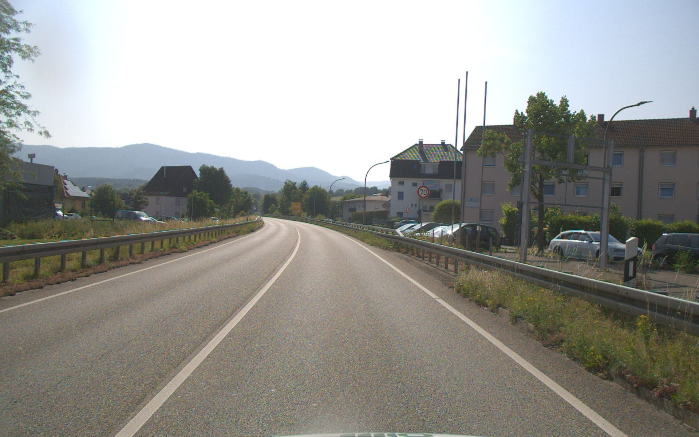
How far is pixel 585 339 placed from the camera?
6417 mm

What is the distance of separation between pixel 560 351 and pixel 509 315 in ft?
7.61

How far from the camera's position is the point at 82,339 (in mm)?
7304

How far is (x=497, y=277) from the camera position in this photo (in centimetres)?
1057

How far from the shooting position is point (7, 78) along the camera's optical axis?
116 ft

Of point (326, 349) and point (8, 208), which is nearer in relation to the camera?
point (326, 349)

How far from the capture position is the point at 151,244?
74.3 feet

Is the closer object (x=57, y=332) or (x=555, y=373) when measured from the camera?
(x=555, y=373)

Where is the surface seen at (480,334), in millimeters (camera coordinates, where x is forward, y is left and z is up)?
(7825, -1659, -1514)

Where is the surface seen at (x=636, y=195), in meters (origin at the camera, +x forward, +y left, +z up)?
(51.49, -24.62, 1.61)

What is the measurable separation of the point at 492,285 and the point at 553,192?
154 ft

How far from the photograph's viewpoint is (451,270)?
18213 mm

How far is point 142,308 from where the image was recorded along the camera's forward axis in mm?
9809

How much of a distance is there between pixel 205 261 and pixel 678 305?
53.6 ft

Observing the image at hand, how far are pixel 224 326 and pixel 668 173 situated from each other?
51.3 metres

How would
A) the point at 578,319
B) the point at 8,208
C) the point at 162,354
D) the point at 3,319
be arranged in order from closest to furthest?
the point at 162,354, the point at 578,319, the point at 3,319, the point at 8,208

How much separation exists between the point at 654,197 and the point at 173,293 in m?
49.2

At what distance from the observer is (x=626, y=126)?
2172 inches

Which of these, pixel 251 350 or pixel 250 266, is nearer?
pixel 251 350

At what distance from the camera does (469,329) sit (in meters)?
8.16

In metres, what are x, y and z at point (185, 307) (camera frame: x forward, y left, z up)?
(9.85, 2.85, -1.48)

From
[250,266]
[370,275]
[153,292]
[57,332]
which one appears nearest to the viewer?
[57,332]

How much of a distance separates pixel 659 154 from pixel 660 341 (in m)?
51.4
